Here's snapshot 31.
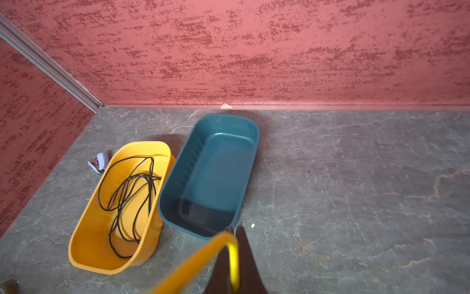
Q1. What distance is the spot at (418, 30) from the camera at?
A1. ~0.276 m.

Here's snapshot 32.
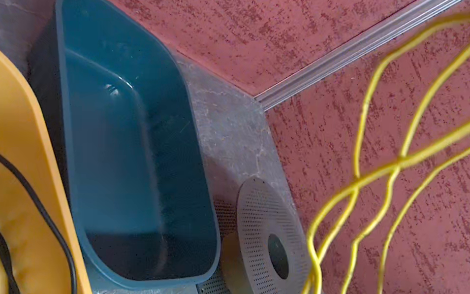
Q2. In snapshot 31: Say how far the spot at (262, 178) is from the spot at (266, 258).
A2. ~0.138 m.

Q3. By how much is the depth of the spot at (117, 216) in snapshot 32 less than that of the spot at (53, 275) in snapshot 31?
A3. 0.062 m.

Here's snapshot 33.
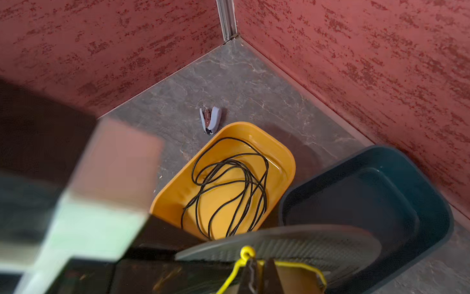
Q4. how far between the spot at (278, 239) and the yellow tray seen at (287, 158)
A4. ~0.272 m.

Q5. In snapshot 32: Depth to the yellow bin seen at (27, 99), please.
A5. ~0.191 m.

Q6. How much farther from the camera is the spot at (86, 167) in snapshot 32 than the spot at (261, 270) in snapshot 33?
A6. 0.204 m.

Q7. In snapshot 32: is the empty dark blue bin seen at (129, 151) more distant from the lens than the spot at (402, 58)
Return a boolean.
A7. False

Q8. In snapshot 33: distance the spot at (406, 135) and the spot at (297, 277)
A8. ~0.368 m.

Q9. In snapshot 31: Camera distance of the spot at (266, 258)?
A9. ~0.291 m.

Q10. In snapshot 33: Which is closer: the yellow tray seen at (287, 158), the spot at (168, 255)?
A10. The spot at (168, 255).

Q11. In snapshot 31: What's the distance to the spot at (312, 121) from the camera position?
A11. ~0.409 m.

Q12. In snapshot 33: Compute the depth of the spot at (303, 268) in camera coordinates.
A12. ~0.150 m.

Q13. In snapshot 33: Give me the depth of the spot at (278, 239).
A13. ~0.122 m.

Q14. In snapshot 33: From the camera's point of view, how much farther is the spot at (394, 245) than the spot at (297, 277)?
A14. ~0.191 m.

